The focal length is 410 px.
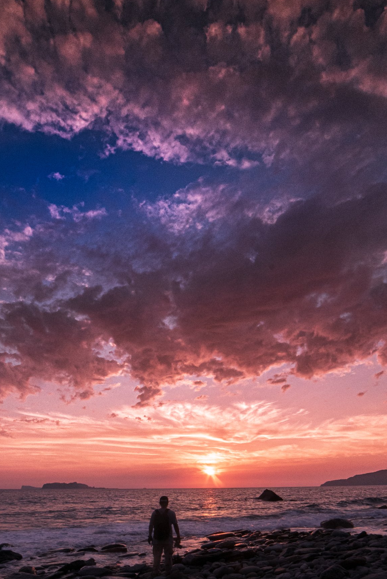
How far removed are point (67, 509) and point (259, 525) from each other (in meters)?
31.1

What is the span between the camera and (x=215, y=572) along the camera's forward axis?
12.3 meters

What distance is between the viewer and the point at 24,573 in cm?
1300

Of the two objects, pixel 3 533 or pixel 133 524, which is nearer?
pixel 3 533

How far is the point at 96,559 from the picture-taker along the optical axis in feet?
57.8

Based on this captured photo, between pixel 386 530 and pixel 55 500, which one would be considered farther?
pixel 55 500

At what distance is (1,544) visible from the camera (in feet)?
72.4

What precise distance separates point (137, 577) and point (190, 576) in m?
1.93

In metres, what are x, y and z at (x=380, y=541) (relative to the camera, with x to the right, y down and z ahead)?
(7.90, 10.78, 16.08)

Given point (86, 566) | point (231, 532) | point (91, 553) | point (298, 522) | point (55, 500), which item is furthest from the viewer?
point (55, 500)

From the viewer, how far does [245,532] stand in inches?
975

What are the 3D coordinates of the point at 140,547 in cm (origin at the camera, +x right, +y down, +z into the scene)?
(-289, 1423, 2136)

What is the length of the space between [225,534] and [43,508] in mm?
37779

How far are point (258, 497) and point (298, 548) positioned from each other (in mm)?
65700

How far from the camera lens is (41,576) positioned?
528 inches

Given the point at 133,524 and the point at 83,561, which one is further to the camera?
the point at 133,524

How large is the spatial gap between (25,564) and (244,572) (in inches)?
418

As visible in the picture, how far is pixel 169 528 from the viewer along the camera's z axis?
42.2 ft

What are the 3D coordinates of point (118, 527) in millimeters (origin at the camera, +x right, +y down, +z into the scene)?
(-5719, 18530, 30366)

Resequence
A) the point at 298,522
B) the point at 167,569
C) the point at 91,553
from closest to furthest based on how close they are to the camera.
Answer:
the point at 167,569
the point at 91,553
the point at 298,522

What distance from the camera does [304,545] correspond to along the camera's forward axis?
1641 centimetres

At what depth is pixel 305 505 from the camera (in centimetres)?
4893

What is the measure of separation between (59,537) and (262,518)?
1759cm
